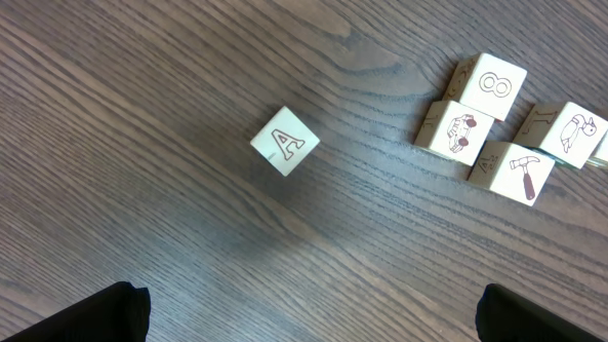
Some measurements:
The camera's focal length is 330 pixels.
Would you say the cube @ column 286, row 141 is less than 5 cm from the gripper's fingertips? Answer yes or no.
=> no
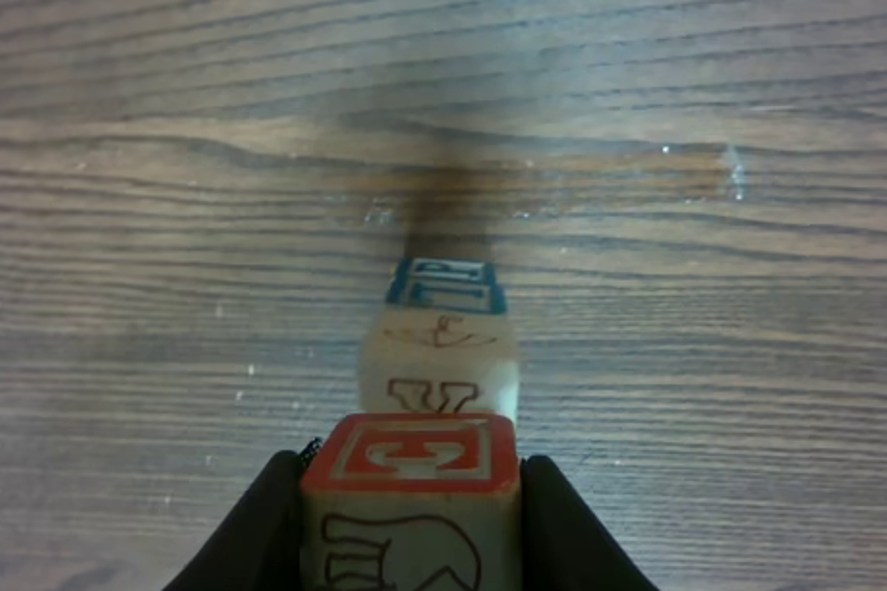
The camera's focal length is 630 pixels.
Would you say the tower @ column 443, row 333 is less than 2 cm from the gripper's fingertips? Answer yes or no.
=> no
